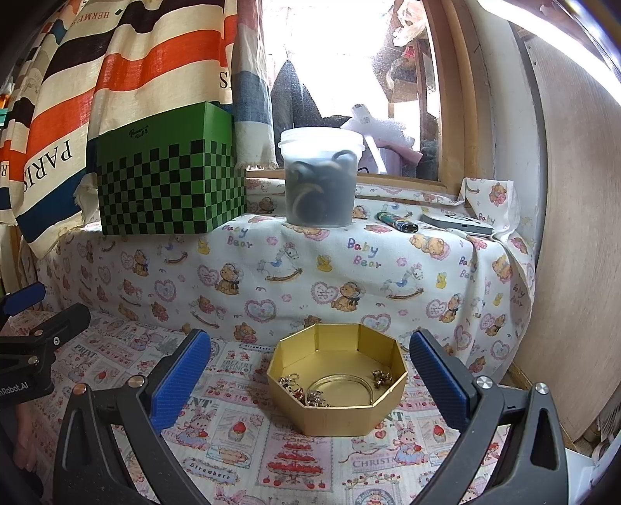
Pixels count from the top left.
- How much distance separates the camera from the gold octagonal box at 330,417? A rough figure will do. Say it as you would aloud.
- one hundred forty-six millimetres
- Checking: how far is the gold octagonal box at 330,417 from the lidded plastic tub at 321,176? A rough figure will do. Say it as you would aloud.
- two hundred fifteen millimetres
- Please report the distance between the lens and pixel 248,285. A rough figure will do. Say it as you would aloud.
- two hundred fifty-four millimetres
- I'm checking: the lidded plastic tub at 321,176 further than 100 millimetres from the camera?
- yes
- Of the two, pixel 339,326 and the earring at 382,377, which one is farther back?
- pixel 339,326
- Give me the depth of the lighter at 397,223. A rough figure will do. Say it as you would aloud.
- two hundred fifty-three millimetres
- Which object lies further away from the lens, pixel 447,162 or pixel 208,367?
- pixel 447,162
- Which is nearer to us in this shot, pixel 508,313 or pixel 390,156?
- pixel 508,313
